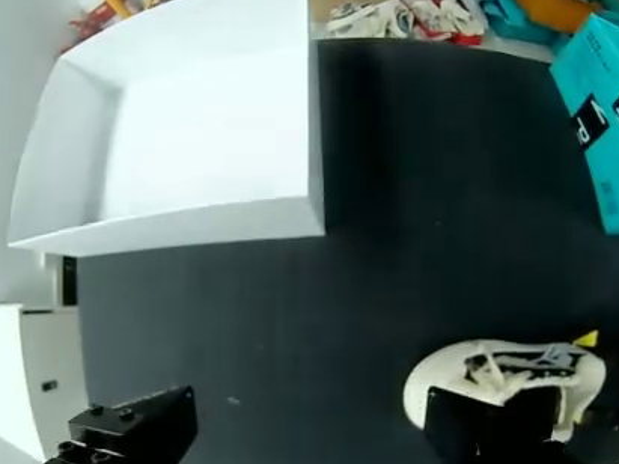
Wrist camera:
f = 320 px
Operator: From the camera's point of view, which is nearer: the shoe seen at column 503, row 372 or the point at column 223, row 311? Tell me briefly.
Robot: I'd say the shoe seen at column 503, row 372.
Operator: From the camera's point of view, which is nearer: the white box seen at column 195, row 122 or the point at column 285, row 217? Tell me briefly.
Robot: I'd say the point at column 285, row 217.
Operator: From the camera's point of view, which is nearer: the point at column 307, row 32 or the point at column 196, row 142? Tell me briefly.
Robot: I'd say the point at column 307, row 32.
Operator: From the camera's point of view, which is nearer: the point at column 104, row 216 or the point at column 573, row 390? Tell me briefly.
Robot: I'd say the point at column 573, row 390.
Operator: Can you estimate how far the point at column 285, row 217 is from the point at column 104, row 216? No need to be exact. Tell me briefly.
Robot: Somewhere around 0.31 meters.
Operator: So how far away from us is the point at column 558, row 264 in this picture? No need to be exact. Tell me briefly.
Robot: Depth: 0.31 meters.
